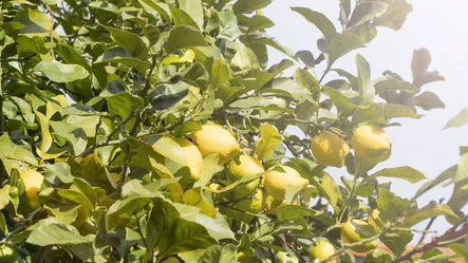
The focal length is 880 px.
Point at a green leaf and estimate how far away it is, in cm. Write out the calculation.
Location: (56, 236)
Opposite edges: (31, 233), (93, 238)
Size in the image = sqrt((93 - 31)^2 + (238 - 233)^2) = 62 px
Physical size ≈ 9.3 cm
Distance = focal length * physical size / size in the image = 880 * 9.3 / 62 = 132.0 cm
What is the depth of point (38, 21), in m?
1.859
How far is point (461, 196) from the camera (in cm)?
126.4
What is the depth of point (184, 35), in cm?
139.5
